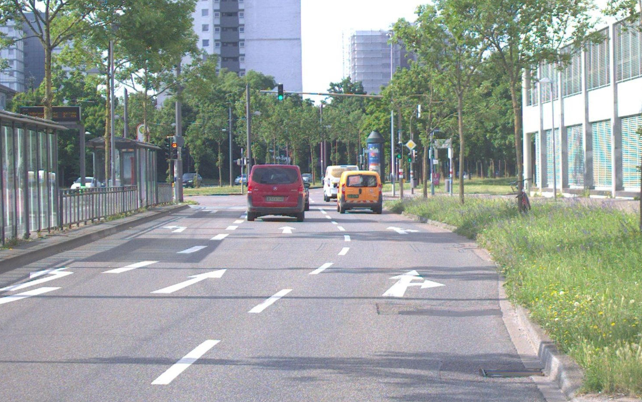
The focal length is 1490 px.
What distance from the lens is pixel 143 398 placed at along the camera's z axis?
10234 millimetres

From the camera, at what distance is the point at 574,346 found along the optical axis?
12.2 m

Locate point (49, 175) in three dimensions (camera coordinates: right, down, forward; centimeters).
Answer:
(-576, -53, 3160)

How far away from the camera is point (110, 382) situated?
1103cm

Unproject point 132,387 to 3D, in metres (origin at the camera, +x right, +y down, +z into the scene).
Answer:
(-1.37, 1.34, 10.82)

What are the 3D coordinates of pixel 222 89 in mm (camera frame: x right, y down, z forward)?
(-4236, -4729, 63898)

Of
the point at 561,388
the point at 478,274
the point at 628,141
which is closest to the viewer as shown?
the point at 561,388

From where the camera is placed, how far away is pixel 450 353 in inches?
518

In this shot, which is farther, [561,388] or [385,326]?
[385,326]

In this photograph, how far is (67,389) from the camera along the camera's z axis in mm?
10766

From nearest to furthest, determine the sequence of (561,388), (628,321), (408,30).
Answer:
(561,388) → (628,321) → (408,30)

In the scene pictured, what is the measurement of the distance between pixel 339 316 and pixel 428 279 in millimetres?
5505

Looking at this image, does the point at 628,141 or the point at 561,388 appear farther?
the point at 628,141

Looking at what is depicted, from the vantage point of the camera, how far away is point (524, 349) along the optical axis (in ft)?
44.6

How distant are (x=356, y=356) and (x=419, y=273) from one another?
9972mm

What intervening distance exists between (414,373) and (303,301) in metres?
6.07

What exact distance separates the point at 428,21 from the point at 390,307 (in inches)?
1326

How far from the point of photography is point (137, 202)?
158 feet

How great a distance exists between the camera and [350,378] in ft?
37.4

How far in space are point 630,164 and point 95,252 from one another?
106 feet

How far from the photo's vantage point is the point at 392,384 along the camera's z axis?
1116 centimetres

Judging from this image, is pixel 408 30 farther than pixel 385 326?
Yes

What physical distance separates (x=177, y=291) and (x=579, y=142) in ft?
162
